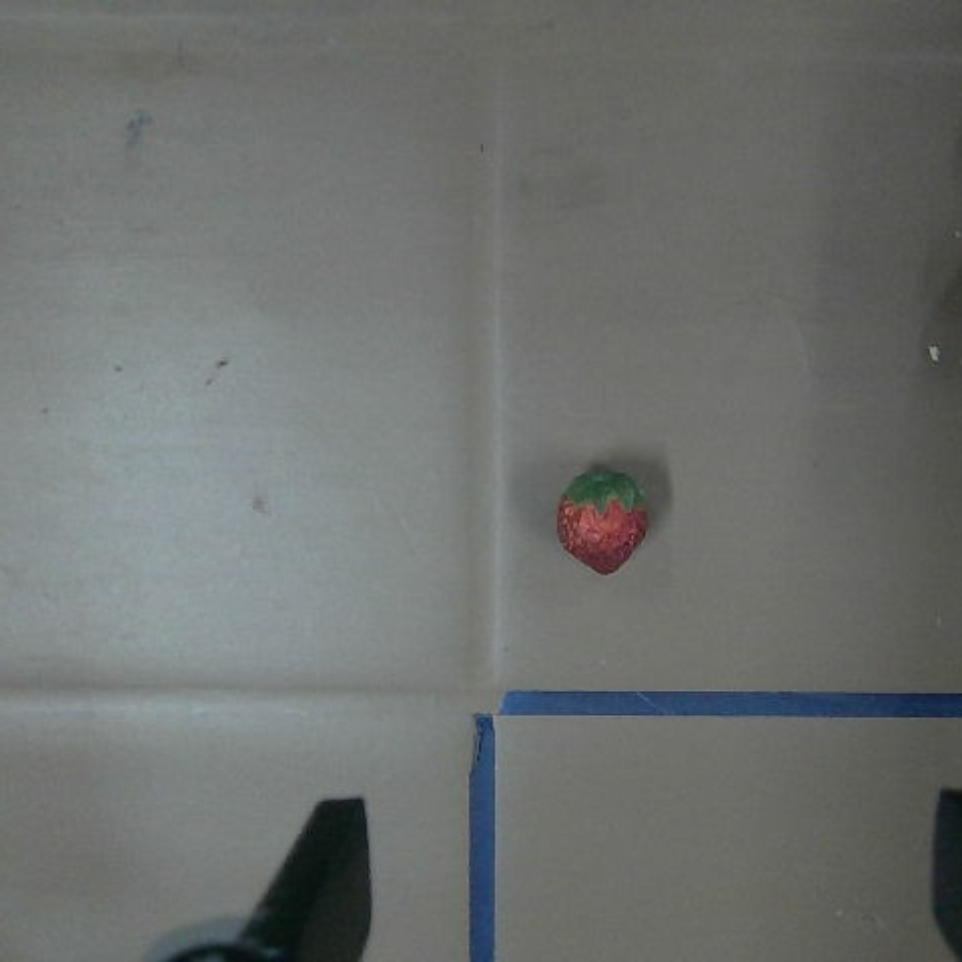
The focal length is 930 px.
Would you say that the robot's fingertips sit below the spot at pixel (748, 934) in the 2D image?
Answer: no
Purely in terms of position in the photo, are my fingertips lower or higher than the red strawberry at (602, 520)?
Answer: lower
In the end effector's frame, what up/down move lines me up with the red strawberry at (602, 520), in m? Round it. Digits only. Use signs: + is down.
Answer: -0.03
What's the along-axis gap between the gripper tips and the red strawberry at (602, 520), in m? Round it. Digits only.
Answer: 0.16
